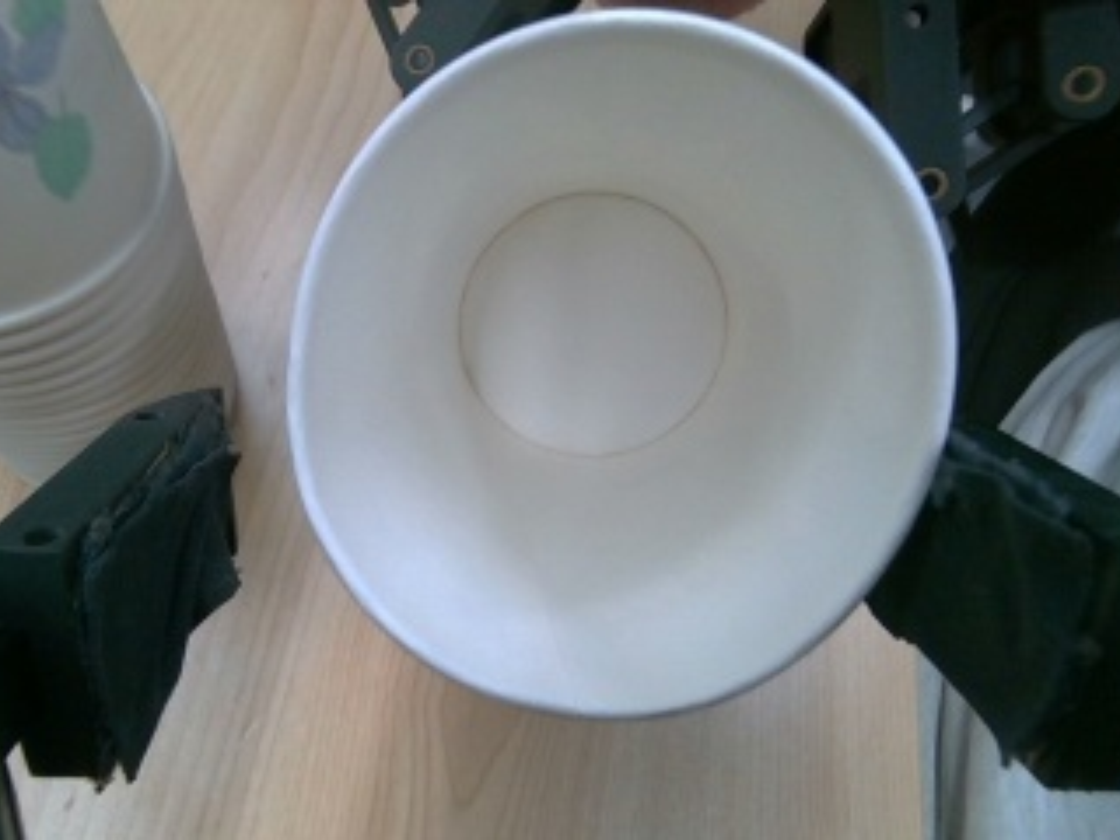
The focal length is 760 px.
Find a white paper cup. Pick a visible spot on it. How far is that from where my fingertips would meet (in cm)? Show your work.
Where the fingertips would meet: pixel (526, 434), depth: about 11.2 cm
White paper cup: pixel (621, 369), depth: about 11.3 cm
Ahead = object depth - fingertip depth = 11.3 - 11.2 = 0.1 cm
Right of the fingertips: about 1.4 cm
Down from the fingertips: about -1.0 cm
Distance = sqrt(ahead^2 + right^2 + down^2) = sqrt(0.1^2 + 1.4^2 + (-1.0)^2) = 1.7 cm
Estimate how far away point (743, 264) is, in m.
0.095
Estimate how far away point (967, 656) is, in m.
0.078
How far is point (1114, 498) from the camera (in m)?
0.071
